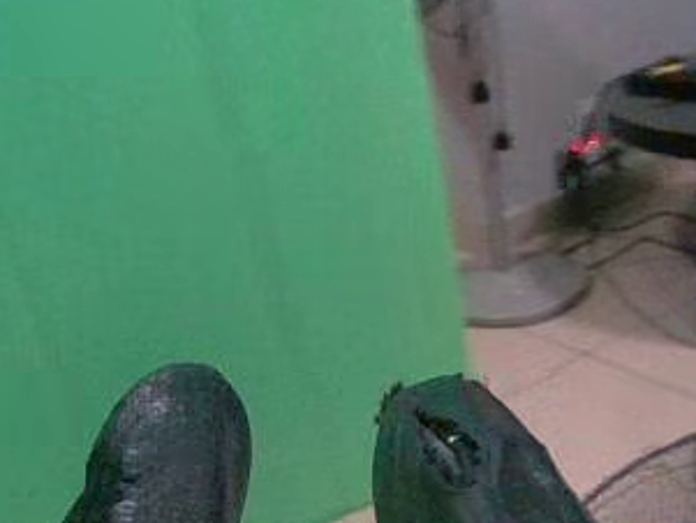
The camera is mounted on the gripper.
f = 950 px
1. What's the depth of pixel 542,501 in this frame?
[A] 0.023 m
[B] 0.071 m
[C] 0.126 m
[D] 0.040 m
B
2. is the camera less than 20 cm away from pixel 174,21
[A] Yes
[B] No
B
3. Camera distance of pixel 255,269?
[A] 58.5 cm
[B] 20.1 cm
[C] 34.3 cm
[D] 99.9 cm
C
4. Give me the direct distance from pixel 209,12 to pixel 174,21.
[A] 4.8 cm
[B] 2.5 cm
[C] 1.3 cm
C
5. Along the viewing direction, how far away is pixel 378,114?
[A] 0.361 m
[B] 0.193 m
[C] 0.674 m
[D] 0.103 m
A
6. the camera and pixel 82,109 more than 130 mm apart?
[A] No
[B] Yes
B
